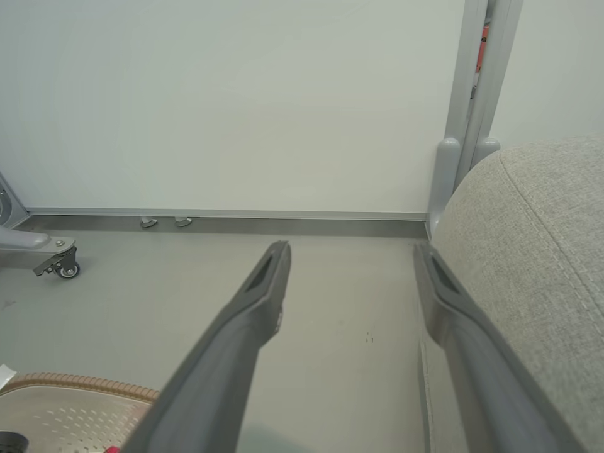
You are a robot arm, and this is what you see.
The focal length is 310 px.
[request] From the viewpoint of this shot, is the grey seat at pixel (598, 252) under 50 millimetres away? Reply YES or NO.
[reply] NO
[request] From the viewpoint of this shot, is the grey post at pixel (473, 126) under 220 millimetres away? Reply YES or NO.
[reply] NO
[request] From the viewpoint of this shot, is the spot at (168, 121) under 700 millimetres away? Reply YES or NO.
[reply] YES
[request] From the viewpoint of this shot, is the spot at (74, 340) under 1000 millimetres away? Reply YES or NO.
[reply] YES
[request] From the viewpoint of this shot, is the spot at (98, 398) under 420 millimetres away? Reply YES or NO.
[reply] YES
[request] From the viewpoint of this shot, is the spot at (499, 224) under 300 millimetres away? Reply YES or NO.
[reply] YES
